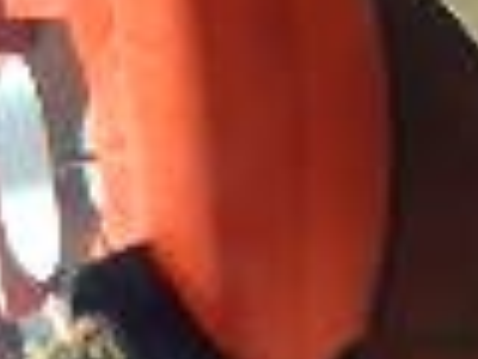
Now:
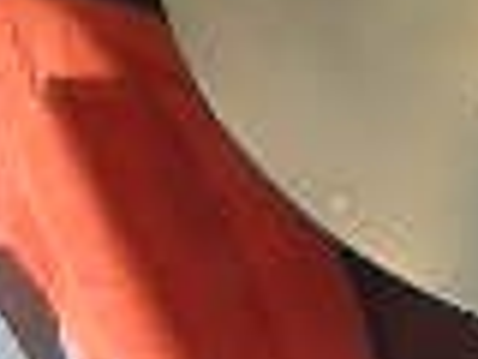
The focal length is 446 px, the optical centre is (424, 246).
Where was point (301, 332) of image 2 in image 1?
[328, 171]
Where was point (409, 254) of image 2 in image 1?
out of view
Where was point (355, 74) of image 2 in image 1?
out of view
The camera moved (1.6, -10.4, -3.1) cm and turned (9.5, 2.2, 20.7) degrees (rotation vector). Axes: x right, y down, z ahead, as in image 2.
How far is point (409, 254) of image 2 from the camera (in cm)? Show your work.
In image 1: out of view, so can't triangulate
Depth ≈ 33.3 cm
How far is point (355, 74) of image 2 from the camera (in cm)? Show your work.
In image 1: out of view, so can't triangulate
Depth ≈ 31.2 cm
